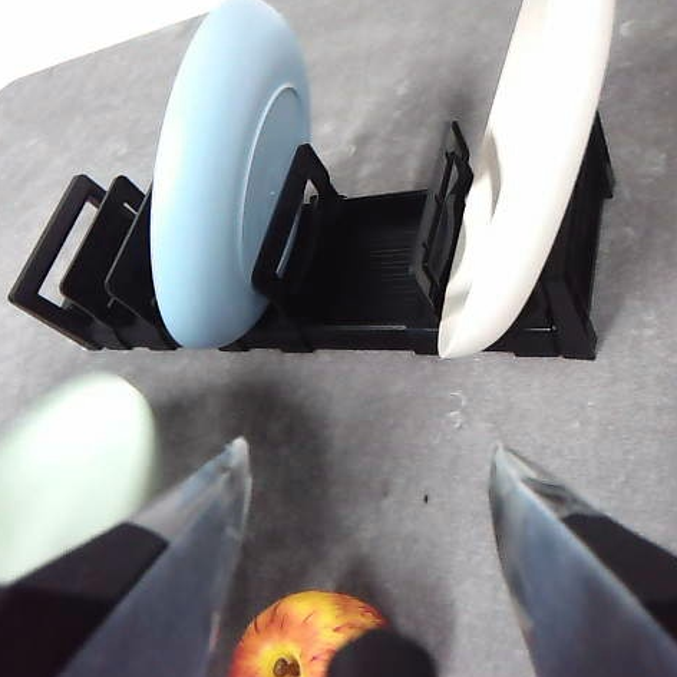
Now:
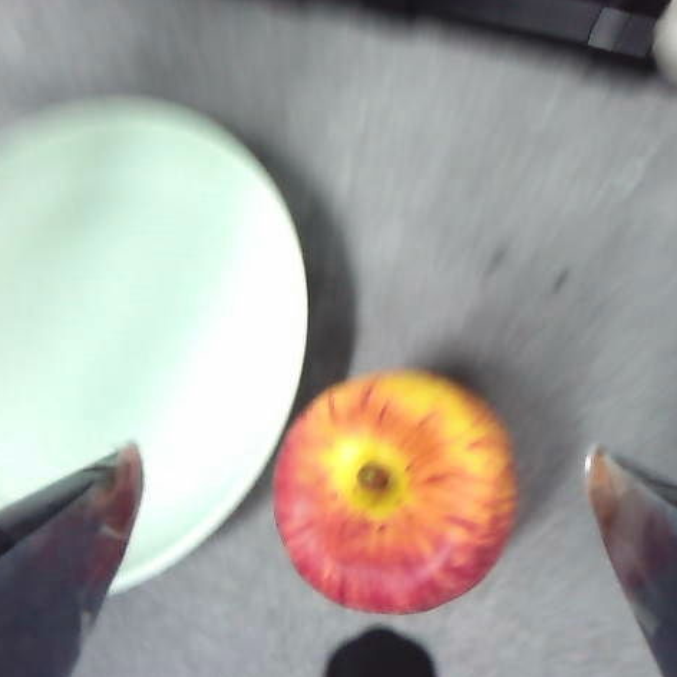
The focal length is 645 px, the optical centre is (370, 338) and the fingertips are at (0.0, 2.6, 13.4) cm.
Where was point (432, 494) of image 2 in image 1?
[314, 668]
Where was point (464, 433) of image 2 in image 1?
[330, 622]
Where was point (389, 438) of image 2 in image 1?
[288, 638]
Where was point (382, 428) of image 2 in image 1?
[283, 632]
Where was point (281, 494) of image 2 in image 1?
out of view
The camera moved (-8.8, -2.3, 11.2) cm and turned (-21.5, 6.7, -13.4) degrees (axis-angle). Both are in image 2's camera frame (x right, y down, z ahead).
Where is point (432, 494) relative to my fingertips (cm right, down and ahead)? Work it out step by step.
Match in image 1: (314, 668)
Lens distortion: small
With the camera's turn undone = (314, 668) rotated by (21.5, -6.7, 13.4) degrees = (204, 379)
Disparity in x = 204 − 432 = -228 px
Pixels from centre = 204 − 370 = -166 px
Depth = (focal length × move right − pixels from centre × move ahead) / disparity = (645 × (-8.8) − (-166) × 11.2) / (-228) = (-5676 − (-1859.2)) / (-228) = -3816.8 / (-228) = 16.7 cm
Right of the camera = (x − centre x) × depth / focal length = (432 − 370) × 16.7 / 645 = 1.6 cm
Down from the camera = (y − centre y) × depth / focal length = (494 − 338) × 16.7 / 645 = 4.0 cm
Offset = (right, down, depth) − fingertips = (1.6, 4.0, 16.7) − (0.0, 2.6, 13.4) = (1.6, 1.4, 3.3) cm
Between the fingers? no
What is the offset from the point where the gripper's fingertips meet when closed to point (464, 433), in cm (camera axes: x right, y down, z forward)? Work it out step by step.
Match in image 1: (330, 622)
Lens distortion: small
With the camera's turn undone = (330, 622) rotated by (21.5, -6.7, 13.4) degrees = (226, 344)
Disparity in x = 226 − 464 = -238 px
Pixels from centre = 226 − 370 = -144 px
Depth = (focal length × move right − pixels from centre × move ahead) / disparity = (645 × (-8.8) − (-144) × 11.2) / (-238) = (-5676 − (-1612.8)) / (-238) = -4063.2 / (-238) = 17.1 cm
Right of the camera = (x − centre x) × depth / focal length = (464 − 370) × 17.1 / 645 = 2.5 cm
Down from the camera = (y − centre y) × depth / focal length = (433 − 338) × 17.1 / 645 = 2.5 cm
Offset = (right, down, depth) − fingertips = (2.5, 2.5, 17.1) − (0.0, 2.6, 13.4) = (2.5, -0.1, 3.7) cm
Between the fingers? no
